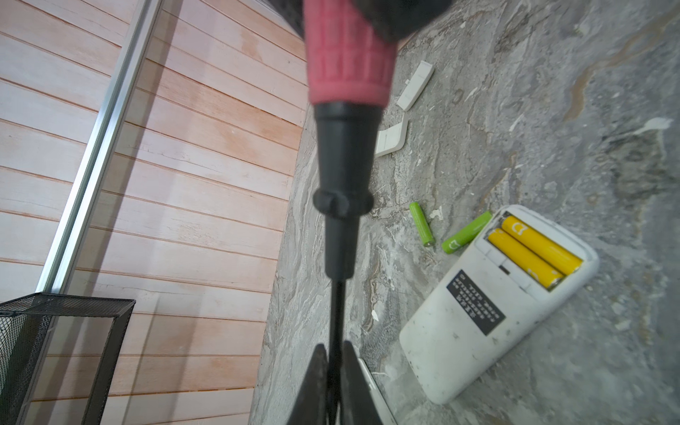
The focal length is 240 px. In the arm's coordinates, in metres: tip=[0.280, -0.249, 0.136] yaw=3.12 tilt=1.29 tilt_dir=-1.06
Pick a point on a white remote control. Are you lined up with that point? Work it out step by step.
White remote control: pixel (479, 332)
Where the gripper would land if it went straight down: (488, 357)
Error right in the picture ≈ 0.000 m
Error up in the picture ≈ 0.013 m
Picture right, in the arm's axes = (cos(yaw), sin(yaw)) = (cos(3.12), sin(3.12)) = (-1.000, 0.022)
Picture up, in the arm's axes = (-sin(yaw), cos(yaw)) = (-0.022, -1.000)
Move = error right * picture right + error up * picture up = 0.000 * (-1.000, 0.022) + 0.013 * (-0.022, -1.000) = (0.000, -0.013) m
New position = tip + move = (0.280, -0.249) + (0.000, -0.013) = (0.280, -0.262) m
Length of the move = sqrt(0.000^2 + (-0.013)^2) = 0.013 m
Lined up (within 0.02 m)? 0.013 < 0.02, so yes
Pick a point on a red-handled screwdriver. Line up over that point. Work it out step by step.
Red-handled screwdriver: pixel (346, 66)
Where the gripper would land if it went straight down: (488, 357)
Error right in the picture ≈ 0.071 m (measured parallel to the ground, though from here the point appears left of the landing spot)
Error up in the picture ≈ 0.047 m
Picture right, in the arm's axes = (cos(yaw), sin(yaw)) = (cos(3.12), sin(3.12)) = (-1.000, 0.022)
Picture up, in the arm's axes = (-sin(yaw), cos(yaw)) = (-0.022, -1.000)
Move = error right * picture right + error up * picture up = 0.071 * (-1.000, 0.022) + 0.047 * (-0.022, -1.000) = (-0.072, -0.045) m
New position = tip + move = (0.280, -0.249) + (-0.072, -0.045) = (0.208, -0.294) m
Length of the move = sqrt((-0.072)^2 + (-0.045)^2) = 0.085 m
Already lined up (within 0.02 m)? 0.085 >= 0.02, so no
